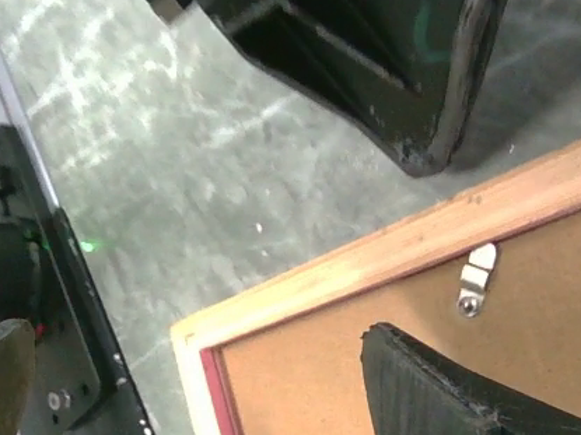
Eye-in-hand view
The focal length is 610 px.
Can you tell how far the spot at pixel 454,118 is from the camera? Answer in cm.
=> 16.8 cm, roughly.
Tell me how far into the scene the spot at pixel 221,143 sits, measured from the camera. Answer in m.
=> Roughly 0.270 m.
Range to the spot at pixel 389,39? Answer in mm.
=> The spot at pixel 389,39 sits about 156 mm away.
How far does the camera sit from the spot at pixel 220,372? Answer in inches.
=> 9.9 in or so.
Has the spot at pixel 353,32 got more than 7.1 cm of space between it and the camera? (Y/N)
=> Y.
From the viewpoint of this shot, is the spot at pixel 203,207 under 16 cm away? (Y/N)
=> N.
